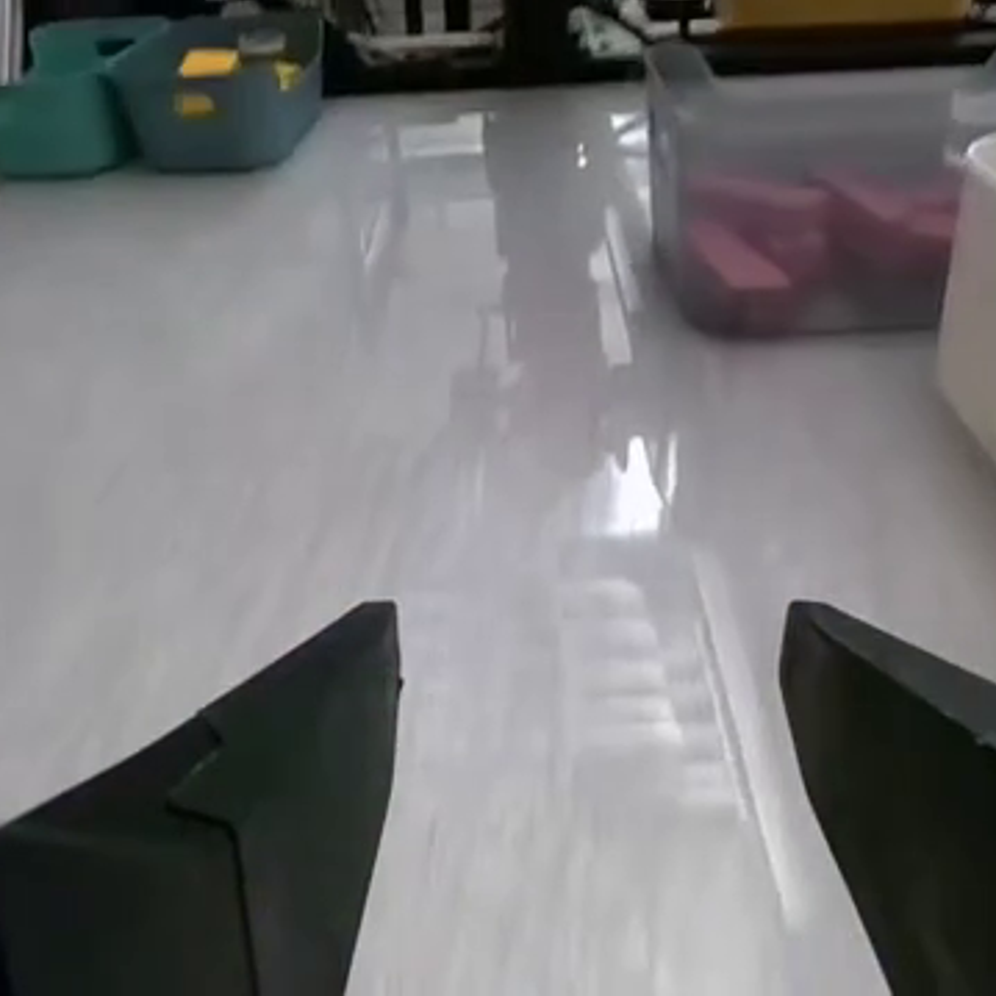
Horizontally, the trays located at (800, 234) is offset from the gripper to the right.
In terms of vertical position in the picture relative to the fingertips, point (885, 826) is further down.
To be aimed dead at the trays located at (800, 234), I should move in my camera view up.
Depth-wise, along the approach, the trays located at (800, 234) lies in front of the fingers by 0.283m.
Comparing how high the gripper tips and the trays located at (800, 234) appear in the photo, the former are lower.
